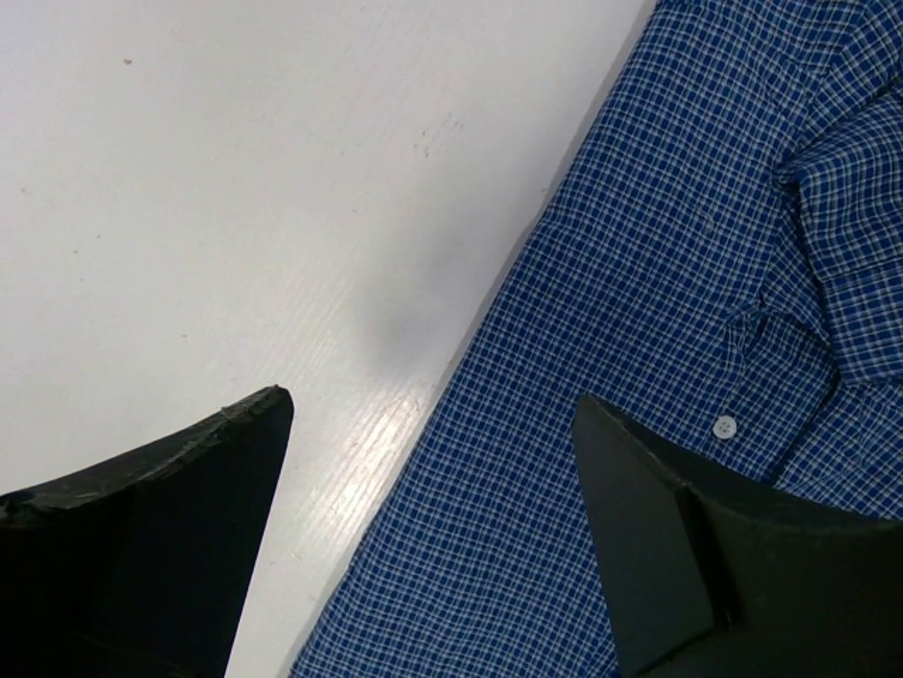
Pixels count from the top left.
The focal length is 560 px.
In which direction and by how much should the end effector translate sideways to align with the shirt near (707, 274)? right 5.2 in
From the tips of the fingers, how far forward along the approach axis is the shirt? around 4.8 in
